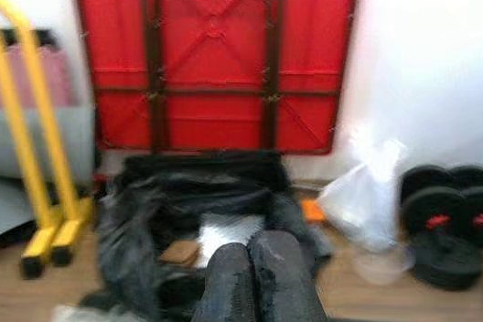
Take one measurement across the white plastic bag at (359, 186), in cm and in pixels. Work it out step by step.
True size ≈ 35.3 cm
Edges: (355, 242), (363, 138)
Apparent size = √((363 - 355)² + (242 - 138)²) = 104 px
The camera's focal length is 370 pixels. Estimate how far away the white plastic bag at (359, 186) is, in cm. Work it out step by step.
Distance from the camera = focal length × true size / apparent size = 370 × 35.3 / 104 = 125.6 cm
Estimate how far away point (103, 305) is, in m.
0.966
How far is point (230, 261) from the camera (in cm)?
8.6
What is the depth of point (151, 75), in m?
1.165
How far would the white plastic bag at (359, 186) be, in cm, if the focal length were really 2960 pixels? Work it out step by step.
Distance from the camera = focal length × true size / apparent size = 2960 × 35.3 / 104 = 1004.7 cm
